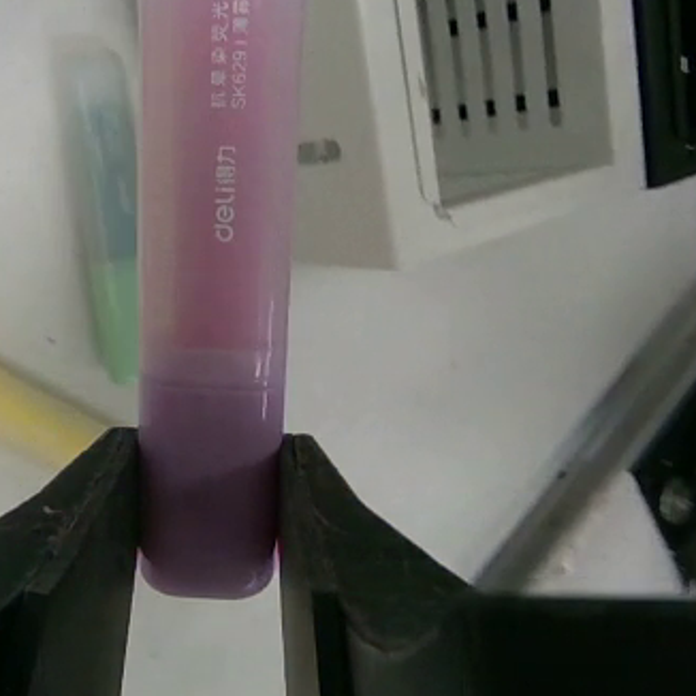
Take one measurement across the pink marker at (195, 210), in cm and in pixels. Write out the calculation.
Physical size ~ 2.3 cm
Edge pixels: (139, 209), (293, 214)
Apparent size = sqrt((293 - 139)**2 + (214 - 209)**2) = 154 px
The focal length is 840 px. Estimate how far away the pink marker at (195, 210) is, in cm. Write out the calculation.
Distance = focal length * physical size / apparent size = 840 * 2.3 / 154 = 12.5 cm
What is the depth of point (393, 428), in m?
0.392
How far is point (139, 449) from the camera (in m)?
0.134
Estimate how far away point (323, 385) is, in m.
0.368
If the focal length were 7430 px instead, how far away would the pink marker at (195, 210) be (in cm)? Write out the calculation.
Distance = focal length * physical size / apparent size = 7430 * 2.3 / 154 = 111.0 cm
